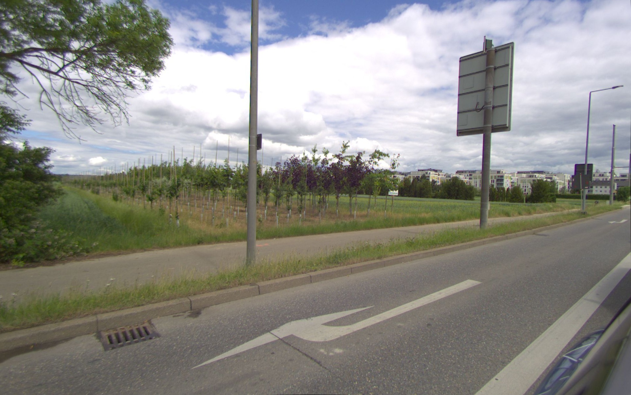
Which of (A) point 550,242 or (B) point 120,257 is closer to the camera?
(B) point 120,257

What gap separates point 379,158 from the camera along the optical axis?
26.1 metres

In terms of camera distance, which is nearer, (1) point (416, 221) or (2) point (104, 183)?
(1) point (416, 221)

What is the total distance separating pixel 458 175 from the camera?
7343 cm

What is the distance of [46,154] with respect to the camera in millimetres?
8391

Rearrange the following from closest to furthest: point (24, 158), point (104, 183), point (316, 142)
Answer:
point (24, 158) → point (316, 142) → point (104, 183)

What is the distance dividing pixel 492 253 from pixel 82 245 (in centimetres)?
1113

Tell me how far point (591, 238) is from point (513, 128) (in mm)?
4803

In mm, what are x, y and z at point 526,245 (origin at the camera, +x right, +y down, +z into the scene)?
(6328, 1470, 9601)

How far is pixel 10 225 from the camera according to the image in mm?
7968

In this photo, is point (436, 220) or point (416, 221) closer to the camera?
point (416, 221)

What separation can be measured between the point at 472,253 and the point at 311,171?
67.8ft

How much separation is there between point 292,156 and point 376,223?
42.8ft

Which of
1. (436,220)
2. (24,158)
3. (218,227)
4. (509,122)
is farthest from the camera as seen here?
(436,220)

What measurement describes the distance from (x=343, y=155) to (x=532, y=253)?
18331mm

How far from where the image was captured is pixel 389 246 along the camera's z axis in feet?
26.9

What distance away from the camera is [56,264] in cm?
777

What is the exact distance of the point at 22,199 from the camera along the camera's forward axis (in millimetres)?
7959

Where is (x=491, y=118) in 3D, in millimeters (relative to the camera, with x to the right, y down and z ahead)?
(7494, -2984, 13536)

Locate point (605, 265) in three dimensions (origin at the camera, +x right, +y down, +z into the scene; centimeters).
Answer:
(628, 148, 695)

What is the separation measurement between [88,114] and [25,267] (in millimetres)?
5200

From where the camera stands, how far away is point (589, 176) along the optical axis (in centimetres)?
2298

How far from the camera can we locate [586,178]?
2310 centimetres
